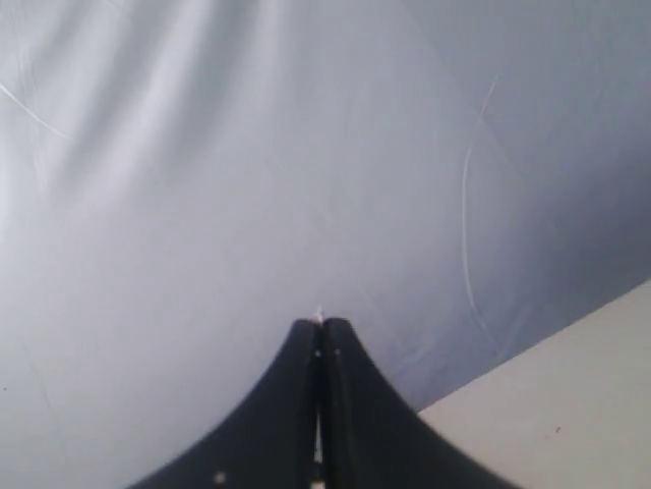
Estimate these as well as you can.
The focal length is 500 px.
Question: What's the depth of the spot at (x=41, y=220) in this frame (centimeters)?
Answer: Maybe 83.7 centimeters.

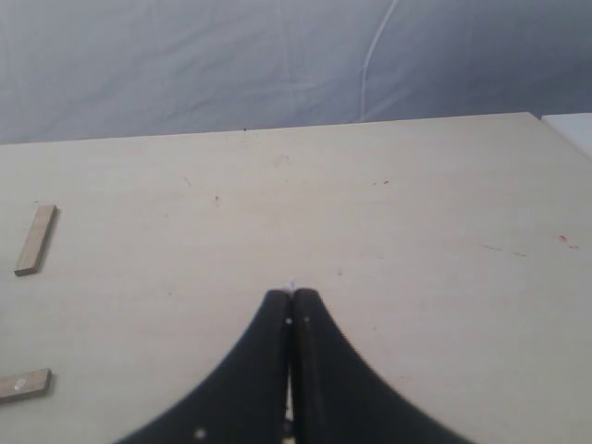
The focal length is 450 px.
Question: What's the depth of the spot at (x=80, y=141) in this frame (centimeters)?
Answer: Maybe 67.6 centimeters.

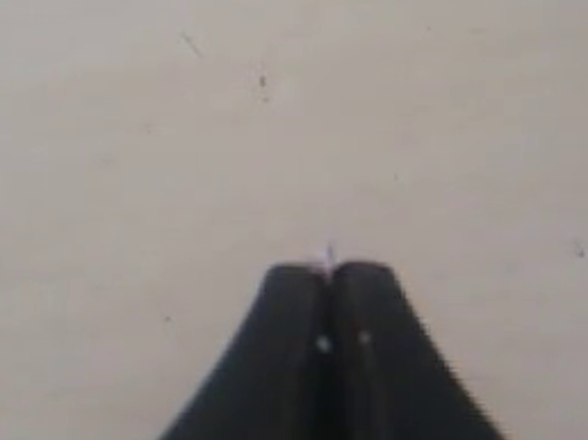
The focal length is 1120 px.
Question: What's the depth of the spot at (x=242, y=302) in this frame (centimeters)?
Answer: Maybe 42.1 centimeters.

